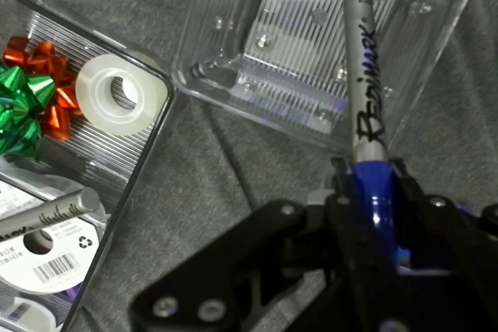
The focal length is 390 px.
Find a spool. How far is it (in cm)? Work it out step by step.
Location: (120, 121)
Endpoints: (78, 77), (156, 117)
Size in pixels = sqrt((156 - 78)**2 + (117 - 77)**2) = 88 px
Actual size ~ 5.5 cm
Distance = focal length * actual size / size in pixels = 390 * 5.5 / 88 = 24.4 cm
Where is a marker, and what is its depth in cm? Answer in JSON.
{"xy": [372, 171], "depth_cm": 15.1}
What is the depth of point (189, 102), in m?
0.269
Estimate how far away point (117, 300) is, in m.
0.319
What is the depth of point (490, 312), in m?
0.076
